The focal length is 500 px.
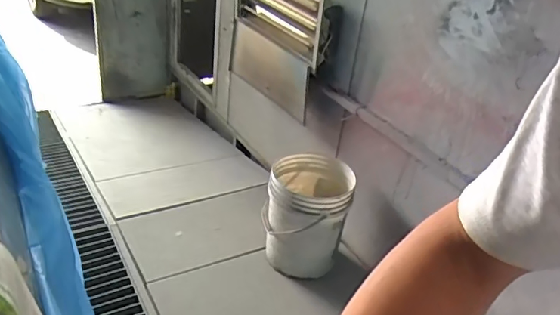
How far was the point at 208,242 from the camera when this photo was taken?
1.909m

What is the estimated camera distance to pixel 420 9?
1.483 meters

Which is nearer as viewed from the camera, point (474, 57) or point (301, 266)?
point (474, 57)

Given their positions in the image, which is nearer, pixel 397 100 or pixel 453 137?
pixel 453 137

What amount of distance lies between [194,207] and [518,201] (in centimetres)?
183.5

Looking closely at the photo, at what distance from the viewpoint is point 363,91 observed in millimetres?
1837

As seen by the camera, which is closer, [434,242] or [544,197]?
[544,197]

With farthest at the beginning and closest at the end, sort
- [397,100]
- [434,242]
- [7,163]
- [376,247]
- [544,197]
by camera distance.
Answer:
1. [376,247]
2. [397,100]
3. [7,163]
4. [434,242]
5. [544,197]

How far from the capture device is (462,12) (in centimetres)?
138.7

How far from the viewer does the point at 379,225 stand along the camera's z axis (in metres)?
1.827

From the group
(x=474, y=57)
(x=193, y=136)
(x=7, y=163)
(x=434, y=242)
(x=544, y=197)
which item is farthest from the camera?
(x=193, y=136)

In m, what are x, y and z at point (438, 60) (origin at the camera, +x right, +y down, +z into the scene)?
(0.467, -0.287, 1.483)

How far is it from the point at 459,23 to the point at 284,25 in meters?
0.784

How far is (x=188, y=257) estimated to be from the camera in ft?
5.982

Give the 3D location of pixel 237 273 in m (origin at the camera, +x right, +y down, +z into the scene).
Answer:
(-0.153, 0.418, 1.801)

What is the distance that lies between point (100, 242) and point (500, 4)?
1.479 m

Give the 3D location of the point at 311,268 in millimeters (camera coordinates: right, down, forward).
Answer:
(114, 401, 1808)

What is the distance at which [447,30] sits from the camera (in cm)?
143.0

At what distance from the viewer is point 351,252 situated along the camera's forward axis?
192.9 centimetres

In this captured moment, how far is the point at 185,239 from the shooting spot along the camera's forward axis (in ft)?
6.231

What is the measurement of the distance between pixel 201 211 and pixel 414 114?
96.0 centimetres

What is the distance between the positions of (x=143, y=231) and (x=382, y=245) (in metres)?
0.897

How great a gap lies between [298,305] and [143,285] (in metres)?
0.524
